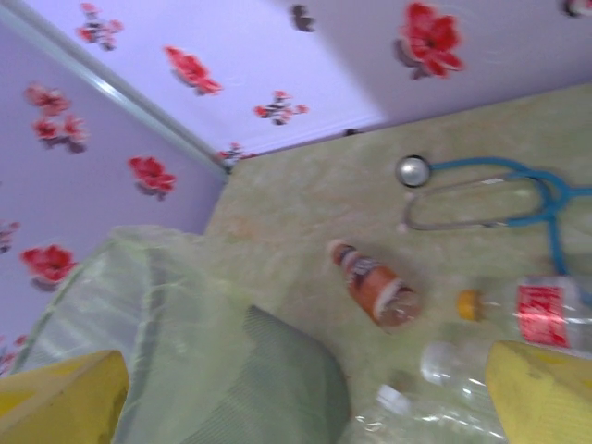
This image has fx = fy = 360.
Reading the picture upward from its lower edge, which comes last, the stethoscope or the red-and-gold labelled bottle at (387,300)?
the stethoscope
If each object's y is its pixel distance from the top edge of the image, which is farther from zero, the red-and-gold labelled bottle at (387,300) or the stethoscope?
the red-and-gold labelled bottle
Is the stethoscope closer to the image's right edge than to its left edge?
yes
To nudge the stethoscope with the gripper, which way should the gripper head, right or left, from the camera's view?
right
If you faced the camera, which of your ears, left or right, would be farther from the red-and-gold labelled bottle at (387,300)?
right
